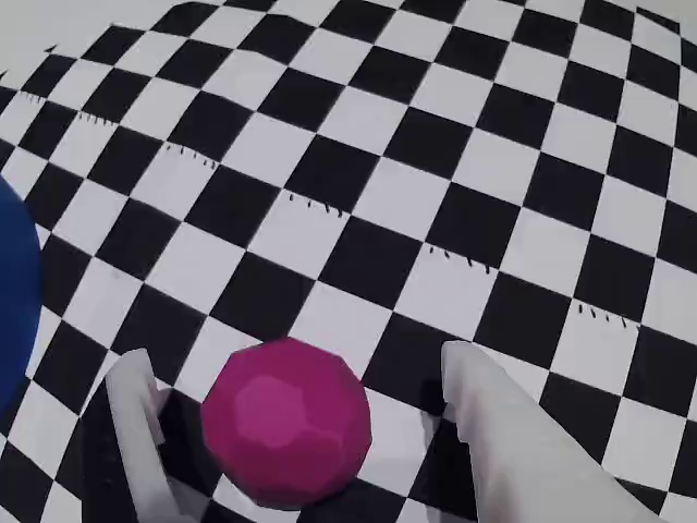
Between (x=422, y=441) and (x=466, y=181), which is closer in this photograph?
(x=422, y=441)

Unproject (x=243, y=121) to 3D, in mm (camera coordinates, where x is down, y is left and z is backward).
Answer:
(-39, 43, -165)

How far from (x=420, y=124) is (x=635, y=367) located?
8.9 centimetres

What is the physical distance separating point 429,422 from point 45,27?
0.21m

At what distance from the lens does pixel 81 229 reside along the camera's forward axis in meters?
0.15

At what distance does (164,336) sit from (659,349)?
124mm

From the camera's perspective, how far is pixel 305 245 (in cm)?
14.9

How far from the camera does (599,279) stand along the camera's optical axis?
14.5 cm

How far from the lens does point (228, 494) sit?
0.12 metres

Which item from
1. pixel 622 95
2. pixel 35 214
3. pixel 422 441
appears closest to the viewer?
pixel 422 441

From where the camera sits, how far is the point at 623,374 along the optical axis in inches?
5.28

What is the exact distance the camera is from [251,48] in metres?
0.18

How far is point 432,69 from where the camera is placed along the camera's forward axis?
0.578ft

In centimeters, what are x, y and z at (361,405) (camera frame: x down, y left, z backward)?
(2.8, 0.6, -11.0)

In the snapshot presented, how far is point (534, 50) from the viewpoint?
0.18 m

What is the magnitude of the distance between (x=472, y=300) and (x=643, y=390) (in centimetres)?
4.9

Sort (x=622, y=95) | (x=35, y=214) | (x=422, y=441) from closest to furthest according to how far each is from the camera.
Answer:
1. (x=422, y=441)
2. (x=35, y=214)
3. (x=622, y=95)

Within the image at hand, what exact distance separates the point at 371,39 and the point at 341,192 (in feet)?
0.19

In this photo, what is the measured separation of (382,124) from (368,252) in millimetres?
40

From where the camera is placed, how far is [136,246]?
0.482ft

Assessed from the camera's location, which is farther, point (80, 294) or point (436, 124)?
point (436, 124)

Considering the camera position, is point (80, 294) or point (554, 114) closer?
point (80, 294)

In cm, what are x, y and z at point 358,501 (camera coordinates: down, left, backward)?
(5.4, 0.7, -12.2)
